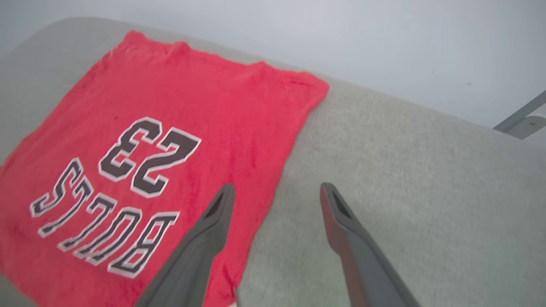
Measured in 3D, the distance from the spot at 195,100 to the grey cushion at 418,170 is 28 cm.
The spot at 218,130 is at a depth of 25 cm.
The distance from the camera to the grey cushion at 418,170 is 23 cm.
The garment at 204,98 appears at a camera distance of 28 cm.
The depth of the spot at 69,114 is 27 cm.
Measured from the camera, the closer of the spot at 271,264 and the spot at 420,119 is the spot at 271,264.
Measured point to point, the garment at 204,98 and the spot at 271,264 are 21 cm apart.
